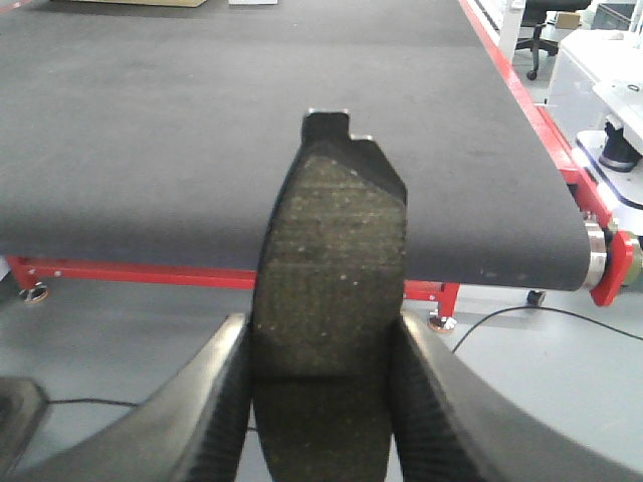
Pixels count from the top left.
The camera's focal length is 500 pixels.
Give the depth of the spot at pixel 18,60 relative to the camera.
Roughly 101.5 cm.
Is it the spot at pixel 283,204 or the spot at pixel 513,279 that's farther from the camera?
The farther one is the spot at pixel 513,279.
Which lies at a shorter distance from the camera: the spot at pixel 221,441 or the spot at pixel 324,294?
The spot at pixel 221,441.
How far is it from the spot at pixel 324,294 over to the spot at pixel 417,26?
Roughly 125.9 cm in a straight line.
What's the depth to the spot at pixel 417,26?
Looks like 124.5 cm.
